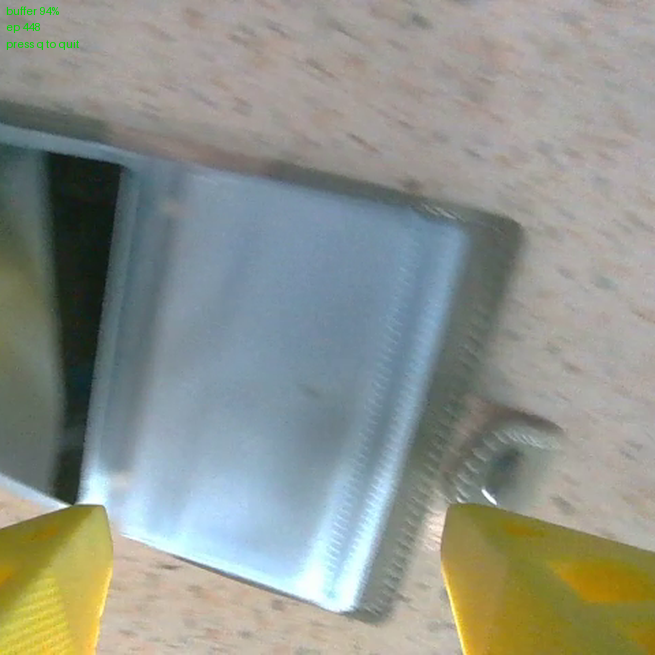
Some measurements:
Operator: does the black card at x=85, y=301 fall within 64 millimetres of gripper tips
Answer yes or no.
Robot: no
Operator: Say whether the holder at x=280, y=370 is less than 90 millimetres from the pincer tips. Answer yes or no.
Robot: yes
